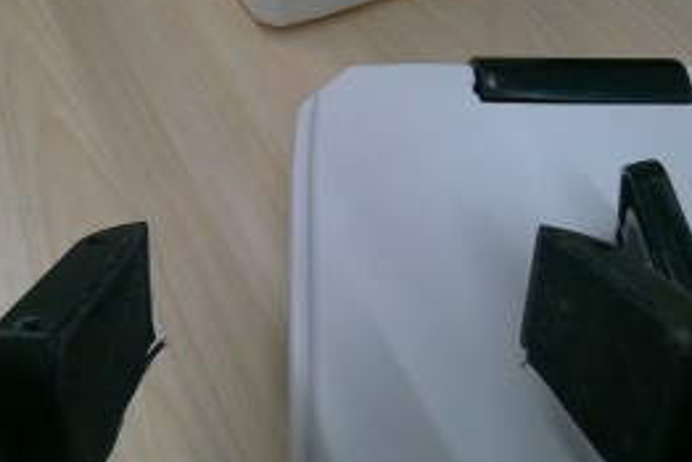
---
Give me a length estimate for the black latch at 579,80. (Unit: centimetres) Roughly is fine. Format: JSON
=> {"result_cm": 7}
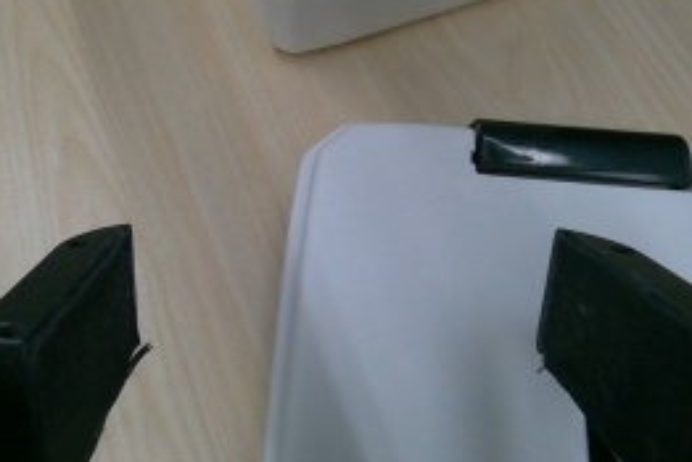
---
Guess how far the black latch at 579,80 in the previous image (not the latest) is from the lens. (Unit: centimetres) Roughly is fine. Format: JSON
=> {"result_cm": 18}
